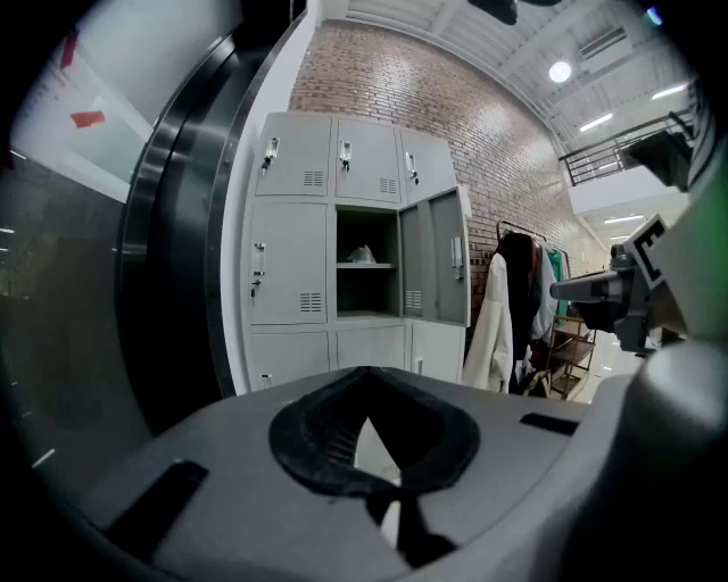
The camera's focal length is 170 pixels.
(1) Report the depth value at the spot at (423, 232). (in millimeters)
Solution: 547mm
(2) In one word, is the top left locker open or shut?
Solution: Shut
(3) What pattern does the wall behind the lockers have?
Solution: It has a brick pattern in reddish-brown tones.
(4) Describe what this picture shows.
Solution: A wide-angle view shows a bank of grey metal lockers against a wall, with clothes hanging on a rack to the right and part of a robot or gripper in the foreground.
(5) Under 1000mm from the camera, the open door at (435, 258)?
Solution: Yes
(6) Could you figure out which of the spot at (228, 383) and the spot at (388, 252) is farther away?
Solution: The spot at (388, 252)
